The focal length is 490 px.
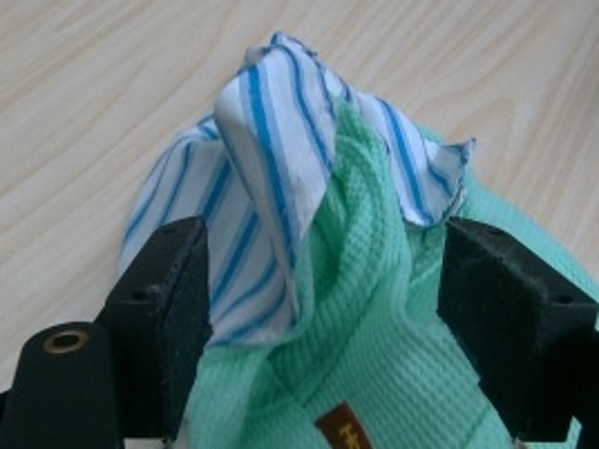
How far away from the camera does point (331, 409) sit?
0.137m

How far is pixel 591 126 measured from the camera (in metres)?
0.211

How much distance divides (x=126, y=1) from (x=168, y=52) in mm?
42

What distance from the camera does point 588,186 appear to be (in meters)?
0.196

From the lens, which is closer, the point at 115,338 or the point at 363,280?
the point at 115,338

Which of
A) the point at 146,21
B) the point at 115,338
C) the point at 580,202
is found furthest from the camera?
the point at 146,21

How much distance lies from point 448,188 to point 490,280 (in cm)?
9.0

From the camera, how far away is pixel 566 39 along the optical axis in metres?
0.235

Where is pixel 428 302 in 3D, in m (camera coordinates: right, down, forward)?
(0.042, 0.025, 0.160)

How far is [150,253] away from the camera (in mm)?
85

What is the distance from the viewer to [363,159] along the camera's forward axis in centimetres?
15.0

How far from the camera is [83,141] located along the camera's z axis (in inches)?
7.57

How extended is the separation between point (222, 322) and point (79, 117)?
0.117 m

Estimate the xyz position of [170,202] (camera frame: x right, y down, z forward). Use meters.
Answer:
(-0.044, -0.008, 0.164)

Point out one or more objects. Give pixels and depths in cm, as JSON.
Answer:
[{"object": "green bib", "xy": [347, 400], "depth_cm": 13.6}]

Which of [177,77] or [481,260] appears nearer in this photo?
[481,260]

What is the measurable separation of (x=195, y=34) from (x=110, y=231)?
0.105 meters

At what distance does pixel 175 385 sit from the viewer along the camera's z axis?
7.5 cm
